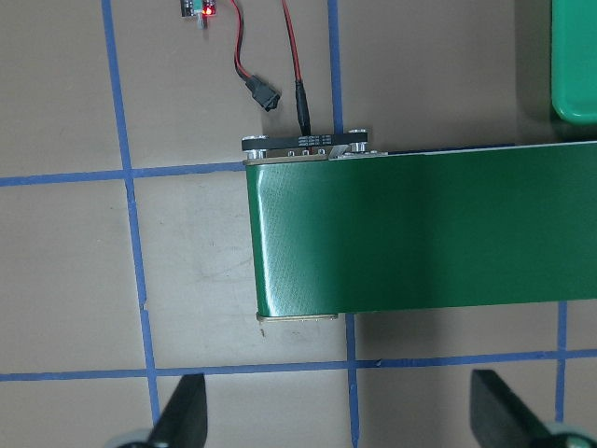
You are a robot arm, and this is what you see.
Q1. How much distance separates the camera from the surface at (421, 88)?
[1] 235 mm [2] 461 mm [3] 901 mm
A1. [2] 461 mm

Q2. I'd like the distance from the camera to the surface at (56, 129).
[1] 1028 mm [2] 483 mm
A2. [2] 483 mm

Q3. Quick check: how far is the surface at (56, 129) from the surface at (463, 218)?
[1] 445 mm [2] 182 mm [3] 116 mm [4] 284 mm
A3. [1] 445 mm

Q4. Where along the depth axis is the surface at (429, 29), counting from the camera?
[1] 1569 mm [2] 452 mm [3] 842 mm [4] 2924 mm
A4. [2] 452 mm

